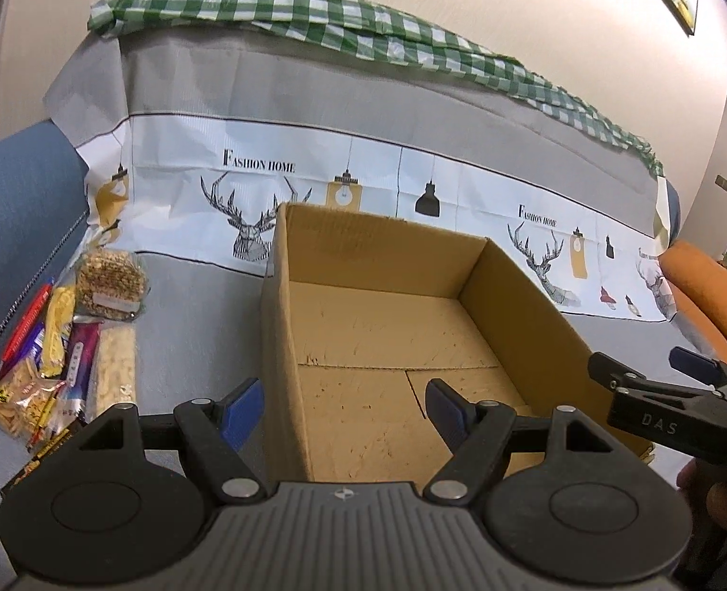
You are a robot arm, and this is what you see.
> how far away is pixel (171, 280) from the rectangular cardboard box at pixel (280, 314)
about 9.8 inches
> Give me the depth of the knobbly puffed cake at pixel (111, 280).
about 11.5 inches
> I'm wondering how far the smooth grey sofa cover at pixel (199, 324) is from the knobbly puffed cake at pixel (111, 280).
about 4.3 inches
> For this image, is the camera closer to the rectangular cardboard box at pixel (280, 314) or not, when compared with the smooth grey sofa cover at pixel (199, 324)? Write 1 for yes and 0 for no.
1
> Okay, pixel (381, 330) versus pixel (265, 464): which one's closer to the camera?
pixel (265, 464)
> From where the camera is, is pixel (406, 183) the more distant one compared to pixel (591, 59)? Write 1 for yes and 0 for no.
0
